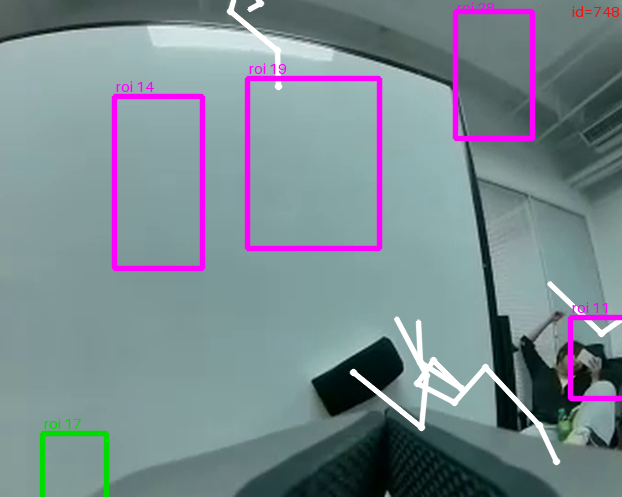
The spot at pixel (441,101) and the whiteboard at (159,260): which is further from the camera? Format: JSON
{"result": "spot at pixel (441,101)"}

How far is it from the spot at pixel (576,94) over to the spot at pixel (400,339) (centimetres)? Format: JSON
{"result_cm": 342.0}

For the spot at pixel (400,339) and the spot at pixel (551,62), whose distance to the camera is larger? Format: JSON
{"result": "spot at pixel (551,62)"}

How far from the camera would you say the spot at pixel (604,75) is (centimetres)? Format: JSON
{"result_cm": 156.8}

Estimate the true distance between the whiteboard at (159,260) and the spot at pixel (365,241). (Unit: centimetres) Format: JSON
{"result_cm": 27.2}

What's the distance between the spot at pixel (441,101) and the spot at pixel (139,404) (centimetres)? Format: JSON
{"result_cm": 74.0}

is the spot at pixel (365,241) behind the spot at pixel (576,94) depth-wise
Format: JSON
{"result": false}

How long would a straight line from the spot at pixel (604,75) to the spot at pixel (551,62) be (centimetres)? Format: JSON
{"result_cm": 63.8}

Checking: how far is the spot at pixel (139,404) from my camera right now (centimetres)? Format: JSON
{"result_cm": 29.2}

